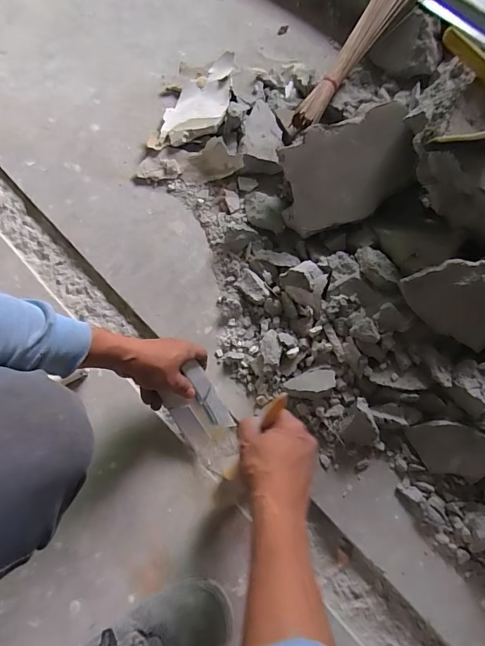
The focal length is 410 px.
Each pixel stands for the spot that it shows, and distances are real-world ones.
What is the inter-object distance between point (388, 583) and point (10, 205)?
0.872 m

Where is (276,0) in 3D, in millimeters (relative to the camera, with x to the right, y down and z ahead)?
(84, -786, 987)

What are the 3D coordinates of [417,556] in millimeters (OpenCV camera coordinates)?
(235, 312, 556)

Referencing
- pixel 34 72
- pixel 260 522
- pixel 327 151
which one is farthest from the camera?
pixel 34 72

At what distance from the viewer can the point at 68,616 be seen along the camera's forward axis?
0.541 metres

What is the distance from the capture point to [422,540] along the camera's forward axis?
1.843 ft

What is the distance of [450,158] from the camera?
0.533 m

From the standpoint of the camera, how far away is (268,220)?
709mm

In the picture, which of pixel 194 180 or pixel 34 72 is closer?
pixel 194 180

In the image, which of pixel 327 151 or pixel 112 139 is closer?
pixel 327 151

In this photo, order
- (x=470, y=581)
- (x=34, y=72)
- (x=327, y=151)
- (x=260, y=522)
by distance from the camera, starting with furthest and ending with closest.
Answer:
(x=34, y=72) → (x=327, y=151) → (x=470, y=581) → (x=260, y=522)

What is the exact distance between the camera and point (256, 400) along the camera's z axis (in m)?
0.630

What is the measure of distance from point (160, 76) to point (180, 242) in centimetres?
40.7

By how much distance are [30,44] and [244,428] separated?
3.172 ft

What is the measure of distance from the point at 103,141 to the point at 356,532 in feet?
2.626

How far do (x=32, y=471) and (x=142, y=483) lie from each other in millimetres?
291

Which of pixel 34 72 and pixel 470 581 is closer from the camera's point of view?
pixel 470 581

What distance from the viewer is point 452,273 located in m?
0.546

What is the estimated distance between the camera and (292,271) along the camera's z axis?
2.116 feet

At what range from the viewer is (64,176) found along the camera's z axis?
0.777 meters

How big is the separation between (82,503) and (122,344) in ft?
0.844

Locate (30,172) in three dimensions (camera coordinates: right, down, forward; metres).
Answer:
(-0.400, -0.285, 0.782)

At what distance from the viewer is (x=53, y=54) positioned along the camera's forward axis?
35.01 inches
